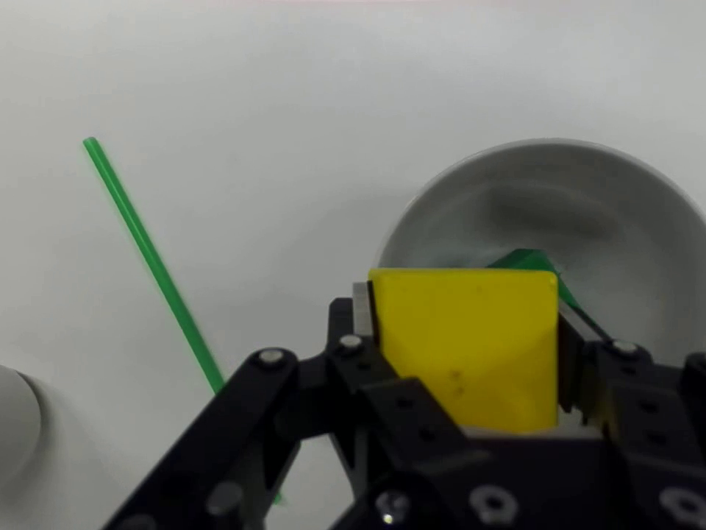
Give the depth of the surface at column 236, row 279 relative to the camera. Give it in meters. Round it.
0.33 meters.
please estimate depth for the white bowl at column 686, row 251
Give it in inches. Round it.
9 inches.
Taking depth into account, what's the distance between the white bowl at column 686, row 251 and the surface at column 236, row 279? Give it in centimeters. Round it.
24 centimeters.
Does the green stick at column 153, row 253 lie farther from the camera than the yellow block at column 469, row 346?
Yes.
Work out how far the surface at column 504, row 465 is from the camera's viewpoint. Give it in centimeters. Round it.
8 centimeters.
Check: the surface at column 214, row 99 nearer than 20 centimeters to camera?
No.
